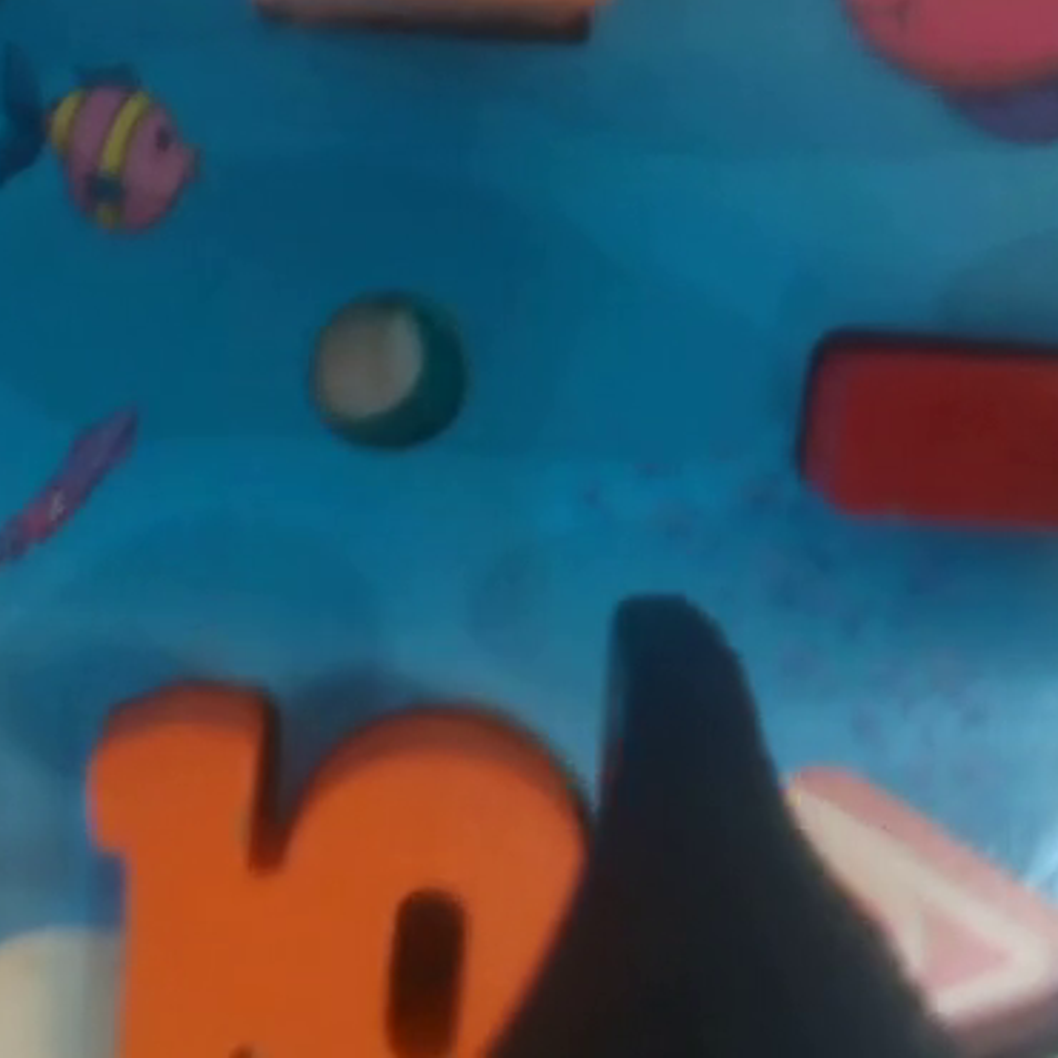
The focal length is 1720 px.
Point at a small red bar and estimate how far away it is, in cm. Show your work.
Location: (933, 430)
Edge pixels: (1032, 528), (1047, 351)
Size in the image = √((1047 - 1032)² + (528 - 351)²) = 178 px
Actual size ≈ 1.3 cm
Depth = focal length × actual size / size in the image = 1720 × 1.3 / 178 = 12.6 cm
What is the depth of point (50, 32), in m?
0.135
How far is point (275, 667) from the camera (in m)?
0.142
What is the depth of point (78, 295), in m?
0.138
